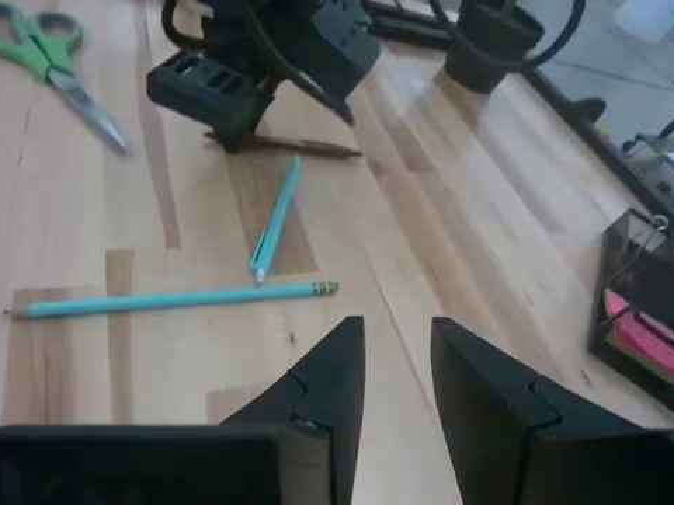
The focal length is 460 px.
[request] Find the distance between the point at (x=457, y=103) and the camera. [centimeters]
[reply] 59.2 cm
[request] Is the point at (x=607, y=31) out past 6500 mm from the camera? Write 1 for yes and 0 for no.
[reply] 0
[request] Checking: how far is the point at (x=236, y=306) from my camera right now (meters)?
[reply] 0.285 m
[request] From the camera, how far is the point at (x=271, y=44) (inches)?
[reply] 11.4 in
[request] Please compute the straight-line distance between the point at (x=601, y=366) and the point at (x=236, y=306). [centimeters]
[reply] 29.1 cm
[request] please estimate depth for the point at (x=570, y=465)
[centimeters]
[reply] 4.9 cm
